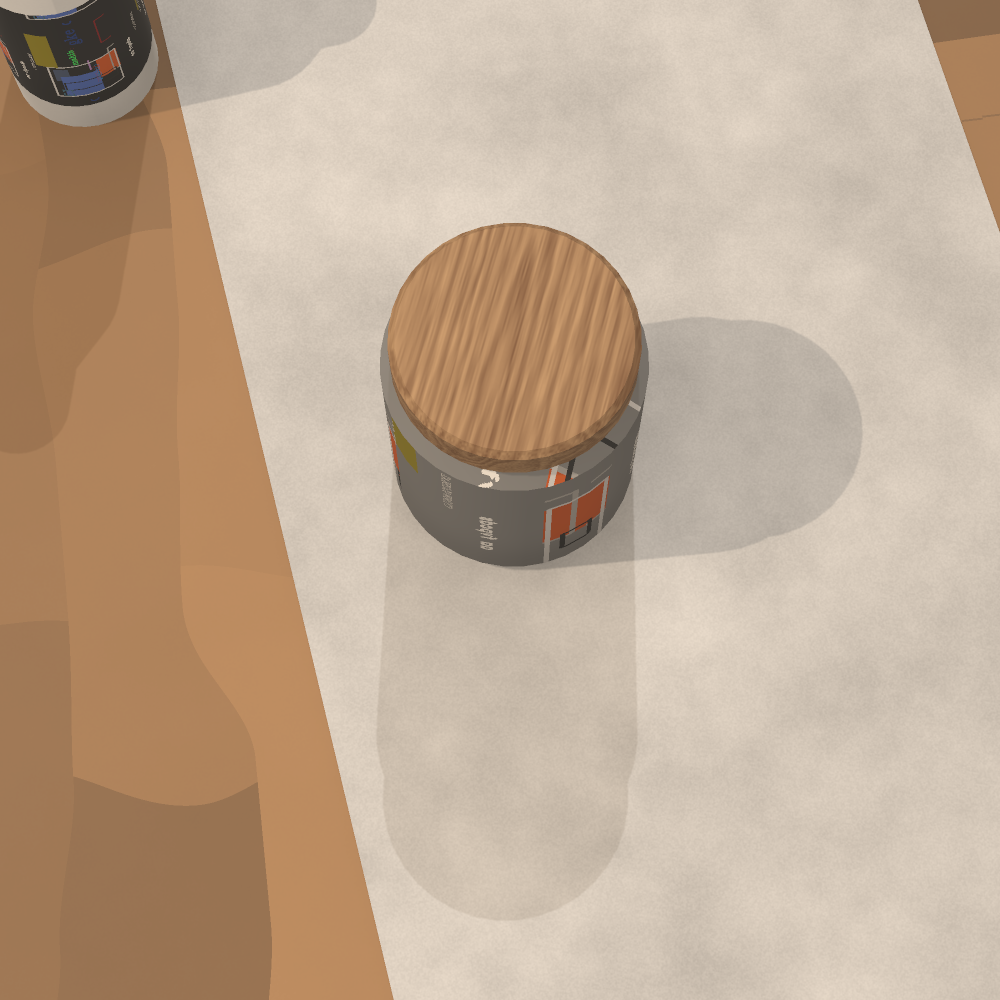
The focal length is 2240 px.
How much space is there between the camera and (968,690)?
69.9cm

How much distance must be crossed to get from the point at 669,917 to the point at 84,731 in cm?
18.9

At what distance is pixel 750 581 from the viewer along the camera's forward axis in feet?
2.330

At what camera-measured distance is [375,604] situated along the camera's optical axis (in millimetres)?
708

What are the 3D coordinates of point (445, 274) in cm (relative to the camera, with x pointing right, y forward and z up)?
(-1.5, 62.8, 6.3)

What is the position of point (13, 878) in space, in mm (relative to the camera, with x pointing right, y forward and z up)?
(-148, 683, -115)

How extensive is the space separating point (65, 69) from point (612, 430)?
0.743 ft

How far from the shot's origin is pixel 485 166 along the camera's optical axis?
75.3 centimetres

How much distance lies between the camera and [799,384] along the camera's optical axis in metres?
0.730

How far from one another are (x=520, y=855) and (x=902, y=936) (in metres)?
0.118

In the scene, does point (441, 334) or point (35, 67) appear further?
point (35, 67)

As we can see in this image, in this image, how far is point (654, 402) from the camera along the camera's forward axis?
72.8cm

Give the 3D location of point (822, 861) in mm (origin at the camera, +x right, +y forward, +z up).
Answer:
(98, 684, -110)

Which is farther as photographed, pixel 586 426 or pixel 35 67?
pixel 35 67

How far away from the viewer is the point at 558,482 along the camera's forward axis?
631 millimetres

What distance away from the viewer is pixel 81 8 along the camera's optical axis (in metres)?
0.690

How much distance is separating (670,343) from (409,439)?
0.133 metres

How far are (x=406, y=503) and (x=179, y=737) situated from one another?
0.102 metres

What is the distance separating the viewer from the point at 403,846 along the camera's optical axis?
0.685m

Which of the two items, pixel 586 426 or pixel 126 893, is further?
pixel 126 893

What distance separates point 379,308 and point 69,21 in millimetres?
134
